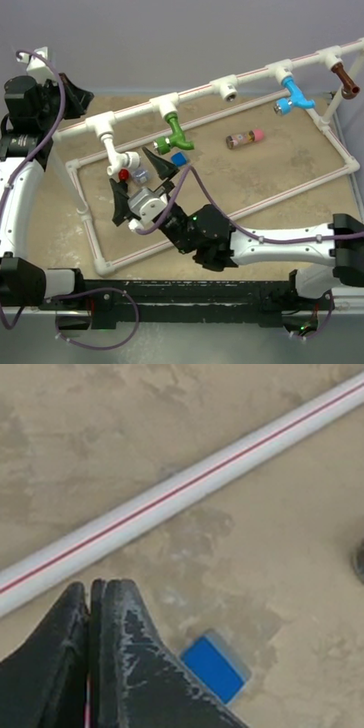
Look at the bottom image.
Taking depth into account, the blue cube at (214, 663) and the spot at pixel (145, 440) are 17.9 cm apart.
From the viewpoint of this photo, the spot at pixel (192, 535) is 58.6 cm away.
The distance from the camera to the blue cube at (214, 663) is 53.8 cm.
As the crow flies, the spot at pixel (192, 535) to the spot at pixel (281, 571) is 7.8 cm.
